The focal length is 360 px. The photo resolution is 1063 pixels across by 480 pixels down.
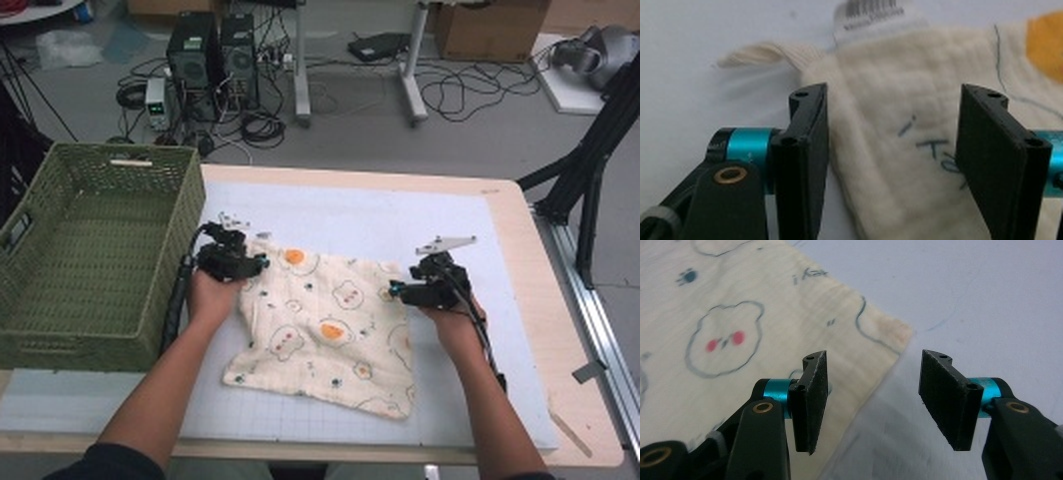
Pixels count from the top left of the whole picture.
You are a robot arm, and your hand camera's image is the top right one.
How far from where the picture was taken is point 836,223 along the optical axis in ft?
0.34

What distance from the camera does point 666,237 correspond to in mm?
62

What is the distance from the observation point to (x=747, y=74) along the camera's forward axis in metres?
0.12

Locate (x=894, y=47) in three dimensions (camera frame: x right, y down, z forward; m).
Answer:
(0.014, -0.023, 0.115)

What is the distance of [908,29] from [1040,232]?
0.233 ft

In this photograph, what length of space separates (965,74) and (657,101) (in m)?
0.10

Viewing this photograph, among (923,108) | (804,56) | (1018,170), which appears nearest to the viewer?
(1018,170)

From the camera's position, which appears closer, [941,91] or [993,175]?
[993,175]

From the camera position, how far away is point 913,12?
13.3 cm

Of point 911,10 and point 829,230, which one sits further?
point 911,10

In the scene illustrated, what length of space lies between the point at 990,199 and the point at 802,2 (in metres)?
0.10

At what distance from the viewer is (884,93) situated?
0.10 meters

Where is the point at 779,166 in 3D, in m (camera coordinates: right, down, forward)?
(-0.014, 0.009, 0.072)

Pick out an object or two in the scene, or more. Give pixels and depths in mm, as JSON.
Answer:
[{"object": "white barcode tag", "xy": [876, 0], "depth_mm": 133}]

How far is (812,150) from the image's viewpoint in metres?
0.08

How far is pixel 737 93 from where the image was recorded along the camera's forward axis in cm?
12.2

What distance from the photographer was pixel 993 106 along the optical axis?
0.09m

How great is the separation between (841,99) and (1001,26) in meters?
0.08
